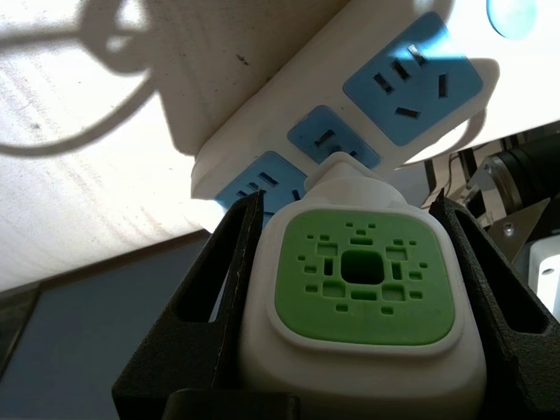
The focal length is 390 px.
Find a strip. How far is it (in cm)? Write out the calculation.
Pixel: (349, 113)
Edges: (191, 180), (433, 54)
Span in pixels = √((433 - 191)² + (180 - 54)²) = 273 px
Actual span ≈ 10.3 cm
Depth = focal length × actual span / span in pixels = 390 × 10.3 / 273 = 14.7 cm
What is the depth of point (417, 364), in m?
0.068
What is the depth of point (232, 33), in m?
0.141
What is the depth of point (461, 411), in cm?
6.7
